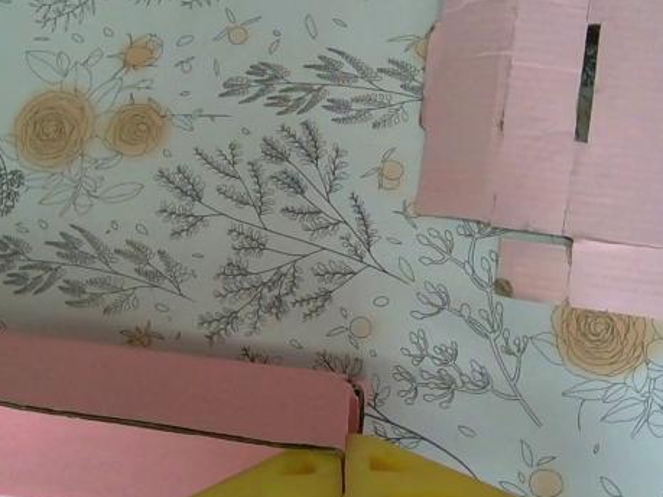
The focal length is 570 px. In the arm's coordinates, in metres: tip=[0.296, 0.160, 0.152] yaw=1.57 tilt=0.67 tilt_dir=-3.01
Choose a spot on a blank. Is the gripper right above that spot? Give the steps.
Blank: at (620, 123)
Spot straight below the gripper: (374, 416)
Offset right in the image ≈ 0.104 m
Offset up in the image ≈ 0.115 m
Image right, in the arm's axes = (cos(yaw), sin(yaw)) = (cos(1.57), sin(1.57)) = (0.001, 1.000)
Image up, in the arm's axes = (-sin(yaw), cos(yaw)) = (-1.000, 0.001)
Move = offset right * image right + offset up * image up = 0.104 * (0.001, 1.000) + 0.115 * (-1.000, 0.001) = (-0.115, 0.104) m
Target = tip + move = (0.296, 0.160) + (-0.115, 0.104) = (0.181, 0.264) m
Distance to move = sqrt((-0.115)^2 + 0.104^2) = 0.155 m
Lined up (within 0.02 m)? 0.155 >= 0.02, so no
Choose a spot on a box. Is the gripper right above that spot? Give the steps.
Box: at (85, 412)
Spot straight below the gripper: (374, 416)
Offset right in the image ≈ -0.048 m
Offset up in the image ≈ 0.009 m
Image right, in the arm's axes = (cos(yaw), sin(yaw)) = (cos(1.57), sin(1.57)) = (0.001, 1.000)
Image up, in the arm's axes = (-sin(yaw), cos(yaw)) = (-1.000, 0.001)
Move = offset right * image right + offset up * image up = -0.048 * (0.001, 1.000) + 0.009 * (-1.000, 0.001) = (-0.009, -0.048) m
Target = tip + move = (0.296, 0.160) + (-0.009, -0.048) = (0.287, 0.112) m
Distance to move = sqrt((-0.009)^2 + (-0.048)^2) = 0.049 m
Lined up (within 0.02 m)? 0.049 >= 0.02, so no
